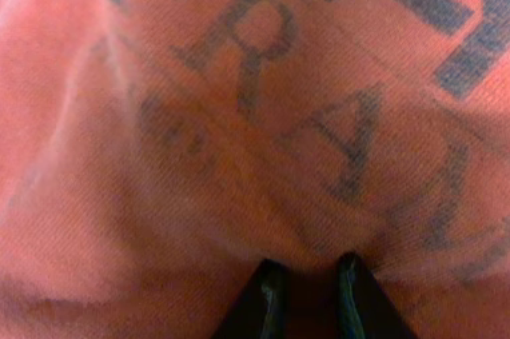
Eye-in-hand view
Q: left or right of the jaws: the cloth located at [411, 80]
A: Right
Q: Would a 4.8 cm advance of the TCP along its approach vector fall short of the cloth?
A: No
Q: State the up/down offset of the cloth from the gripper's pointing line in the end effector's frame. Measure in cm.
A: 4.1 cm up
